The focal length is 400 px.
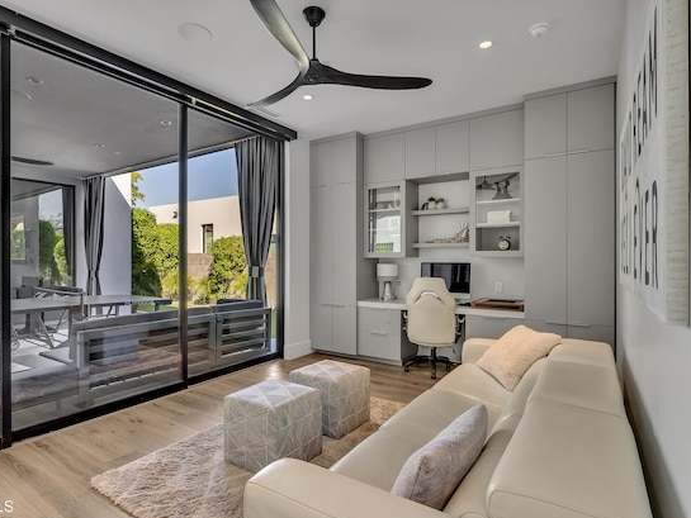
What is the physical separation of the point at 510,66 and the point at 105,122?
3.66 meters

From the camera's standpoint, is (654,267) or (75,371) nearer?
(654,267)

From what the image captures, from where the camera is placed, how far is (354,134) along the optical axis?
16.3 feet

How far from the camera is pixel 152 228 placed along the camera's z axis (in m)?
3.89

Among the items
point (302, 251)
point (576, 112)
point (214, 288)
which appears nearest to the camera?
point (576, 112)

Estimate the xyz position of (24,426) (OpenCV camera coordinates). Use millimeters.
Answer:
(-2221, 1158, 2640)

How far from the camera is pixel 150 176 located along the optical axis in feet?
12.9

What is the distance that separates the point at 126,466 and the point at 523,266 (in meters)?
4.04

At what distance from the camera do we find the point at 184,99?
3.64 meters

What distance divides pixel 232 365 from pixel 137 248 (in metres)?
1.59

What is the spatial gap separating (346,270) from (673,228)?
165 inches

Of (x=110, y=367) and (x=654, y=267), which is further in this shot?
(x=110, y=367)

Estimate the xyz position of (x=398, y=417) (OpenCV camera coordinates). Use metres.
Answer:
(0.27, 0.82, 2.05)

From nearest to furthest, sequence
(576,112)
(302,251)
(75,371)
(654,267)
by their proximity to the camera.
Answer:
1. (654,267)
2. (75,371)
3. (576,112)
4. (302,251)

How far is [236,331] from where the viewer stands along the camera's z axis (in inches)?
179

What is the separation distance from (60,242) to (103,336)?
2.89 ft

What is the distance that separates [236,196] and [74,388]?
250 cm

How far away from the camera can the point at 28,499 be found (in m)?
1.98

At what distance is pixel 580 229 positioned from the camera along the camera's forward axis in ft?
12.0

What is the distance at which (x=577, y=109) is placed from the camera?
3699mm

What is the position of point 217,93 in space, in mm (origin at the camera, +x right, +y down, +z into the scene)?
(-1244, -1607, 3783)

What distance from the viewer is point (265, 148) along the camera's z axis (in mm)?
4831

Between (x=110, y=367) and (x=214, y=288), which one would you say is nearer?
(x=110, y=367)
